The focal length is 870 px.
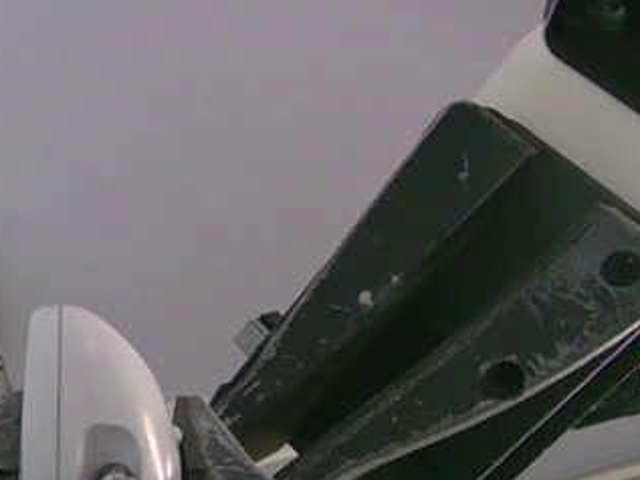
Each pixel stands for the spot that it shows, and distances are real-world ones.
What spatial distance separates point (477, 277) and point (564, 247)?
19mm

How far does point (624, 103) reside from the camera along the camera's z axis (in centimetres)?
21.8

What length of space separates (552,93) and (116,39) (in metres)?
0.632

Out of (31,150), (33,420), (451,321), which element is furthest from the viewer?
(31,150)

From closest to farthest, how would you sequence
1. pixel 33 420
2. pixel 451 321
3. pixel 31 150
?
pixel 33 420, pixel 451 321, pixel 31 150

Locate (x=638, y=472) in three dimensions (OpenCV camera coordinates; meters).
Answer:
(0.305, 0.231, 0.925)

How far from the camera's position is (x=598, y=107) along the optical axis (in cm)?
22.0

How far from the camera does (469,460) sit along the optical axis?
0.707 ft

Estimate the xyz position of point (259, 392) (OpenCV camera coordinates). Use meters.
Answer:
(-0.013, 0.033, 0.187)

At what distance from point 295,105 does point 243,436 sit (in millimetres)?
657

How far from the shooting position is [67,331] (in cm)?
9.7

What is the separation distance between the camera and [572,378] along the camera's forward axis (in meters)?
0.208

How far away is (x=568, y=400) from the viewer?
0.704 ft

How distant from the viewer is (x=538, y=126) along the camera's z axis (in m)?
0.222

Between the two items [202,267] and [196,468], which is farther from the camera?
[202,267]

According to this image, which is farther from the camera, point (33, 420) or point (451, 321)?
point (451, 321)

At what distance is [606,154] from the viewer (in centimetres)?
21.8

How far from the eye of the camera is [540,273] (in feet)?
0.655

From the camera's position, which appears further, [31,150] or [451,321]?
[31,150]

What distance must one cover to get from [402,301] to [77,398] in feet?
0.392

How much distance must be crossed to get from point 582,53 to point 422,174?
45mm

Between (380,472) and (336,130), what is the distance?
2.099ft

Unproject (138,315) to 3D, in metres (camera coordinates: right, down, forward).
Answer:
(-0.173, 0.072, 0.814)
